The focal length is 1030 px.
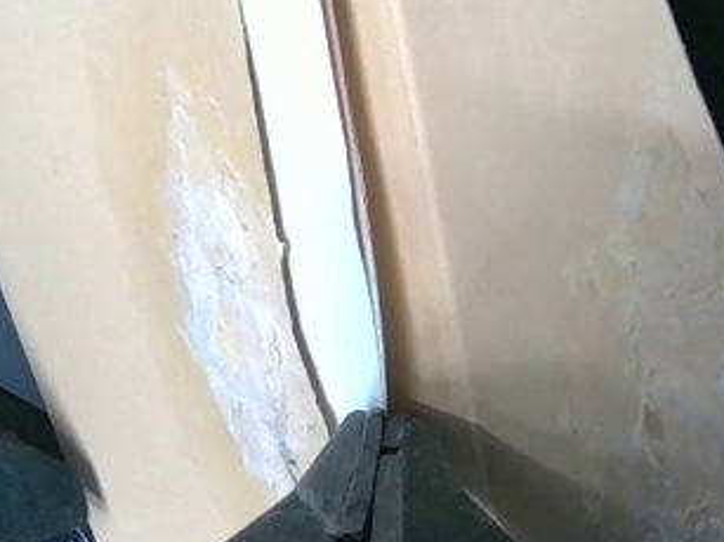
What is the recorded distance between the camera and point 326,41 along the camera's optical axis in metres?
0.12

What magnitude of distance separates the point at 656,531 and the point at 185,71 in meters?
0.09

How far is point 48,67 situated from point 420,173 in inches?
2.96

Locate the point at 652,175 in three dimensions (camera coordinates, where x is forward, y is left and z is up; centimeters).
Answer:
(10.5, -3.0, 1.0)

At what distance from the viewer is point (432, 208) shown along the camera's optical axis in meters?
0.13

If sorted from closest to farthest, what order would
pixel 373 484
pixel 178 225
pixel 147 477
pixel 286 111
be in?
pixel 373 484 < pixel 286 111 < pixel 178 225 < pixel 147 477

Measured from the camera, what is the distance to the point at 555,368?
122 millimetres

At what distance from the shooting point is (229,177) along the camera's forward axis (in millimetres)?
149

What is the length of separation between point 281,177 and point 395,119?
23 millimetres

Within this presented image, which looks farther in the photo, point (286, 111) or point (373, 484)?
point (286, 111)

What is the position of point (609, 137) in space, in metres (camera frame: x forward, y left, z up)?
(0.106, -0.026, 0.014)

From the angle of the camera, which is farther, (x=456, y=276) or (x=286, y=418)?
(x=286, y=418)

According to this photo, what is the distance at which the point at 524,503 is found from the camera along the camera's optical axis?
13.5cm

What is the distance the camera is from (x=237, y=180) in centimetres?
14.8

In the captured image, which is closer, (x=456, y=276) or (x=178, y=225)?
(x=456, y=276)

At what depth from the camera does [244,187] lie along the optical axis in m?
0.15

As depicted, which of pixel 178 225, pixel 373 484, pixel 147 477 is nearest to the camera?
pixel 373 484

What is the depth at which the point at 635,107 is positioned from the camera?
0.10 meters

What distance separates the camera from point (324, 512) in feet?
0.33

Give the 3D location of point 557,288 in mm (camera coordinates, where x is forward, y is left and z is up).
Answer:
(118, -23, -2)

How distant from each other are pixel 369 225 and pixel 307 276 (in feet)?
0.05

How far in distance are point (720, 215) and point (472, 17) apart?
3.4cm
